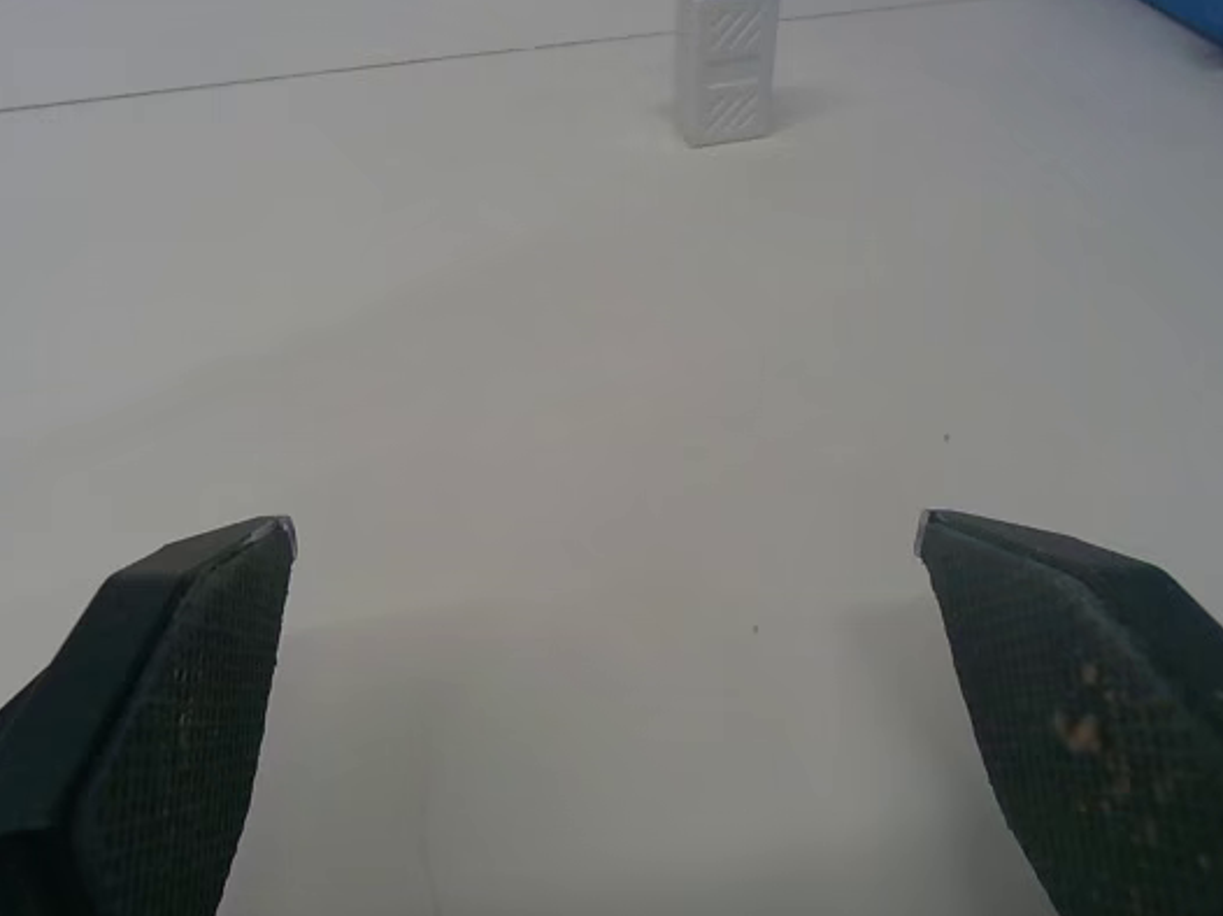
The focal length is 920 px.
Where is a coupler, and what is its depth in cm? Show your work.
Position in the image: (726, 56)
Opposite edges: (675, 56), (775, 56)
Size in the image = 775 - 675 = 100 px
True size ≈ 2.4 cm
Distance from the camera = focal length * true size / size in the image = 920 * 2.4 / 100 = 22.1 cm
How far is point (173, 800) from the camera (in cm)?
6.8
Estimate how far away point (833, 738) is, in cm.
10.9
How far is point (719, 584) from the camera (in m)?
0.127
